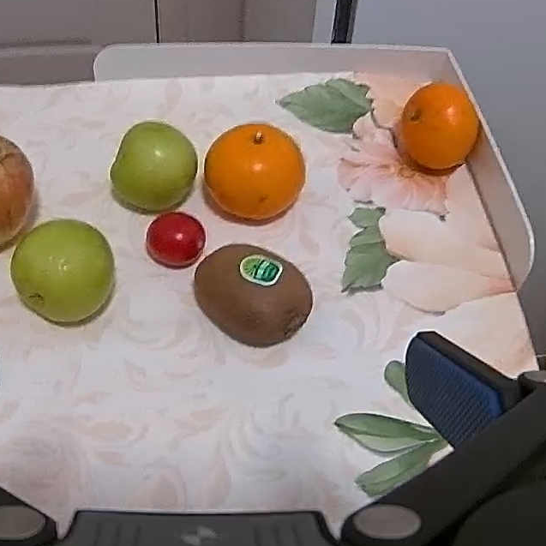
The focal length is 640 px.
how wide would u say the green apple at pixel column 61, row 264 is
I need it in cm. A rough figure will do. About 5 centimeters.
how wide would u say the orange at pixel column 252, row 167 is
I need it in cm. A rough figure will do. About 6 centimeters.
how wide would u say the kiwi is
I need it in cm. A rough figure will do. About 6 centimeters.
